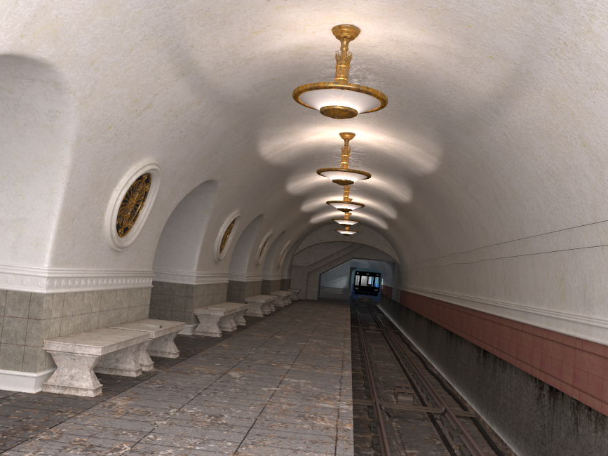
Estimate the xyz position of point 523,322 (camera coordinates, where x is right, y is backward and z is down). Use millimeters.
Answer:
(3198, -9074, 1375)

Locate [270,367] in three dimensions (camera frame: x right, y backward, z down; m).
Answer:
(-0.49, -8.93, 2.01)

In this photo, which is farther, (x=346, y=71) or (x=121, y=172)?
(x=121, y=172)

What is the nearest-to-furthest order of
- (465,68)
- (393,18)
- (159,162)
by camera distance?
(393,18)
(465,68)
(159,162)

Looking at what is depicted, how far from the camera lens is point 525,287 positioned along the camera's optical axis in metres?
9.13

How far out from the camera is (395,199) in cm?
1767

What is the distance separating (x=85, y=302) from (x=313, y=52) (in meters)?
3.90

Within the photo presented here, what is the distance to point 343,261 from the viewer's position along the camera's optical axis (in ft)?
108

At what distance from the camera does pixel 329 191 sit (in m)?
19.0

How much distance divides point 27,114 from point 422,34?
3.88 metres

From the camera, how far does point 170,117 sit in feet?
24.1

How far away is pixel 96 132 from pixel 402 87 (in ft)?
13.1

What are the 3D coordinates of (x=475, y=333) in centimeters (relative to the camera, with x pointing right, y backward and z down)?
(344, -1251, 212)

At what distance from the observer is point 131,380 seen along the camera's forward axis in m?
7.10

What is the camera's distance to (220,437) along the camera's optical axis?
511 centimetres

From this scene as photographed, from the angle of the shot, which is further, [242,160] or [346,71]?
[242,160]

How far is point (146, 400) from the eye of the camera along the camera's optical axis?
6.17m

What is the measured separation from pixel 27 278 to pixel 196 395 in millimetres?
2100

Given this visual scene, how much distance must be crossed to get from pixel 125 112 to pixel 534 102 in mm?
4115

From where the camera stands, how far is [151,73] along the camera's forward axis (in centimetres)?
615

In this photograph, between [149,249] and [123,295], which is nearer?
[123,295]

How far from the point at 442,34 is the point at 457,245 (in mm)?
8524

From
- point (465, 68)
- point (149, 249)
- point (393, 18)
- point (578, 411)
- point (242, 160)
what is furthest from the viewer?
point (242, 160)
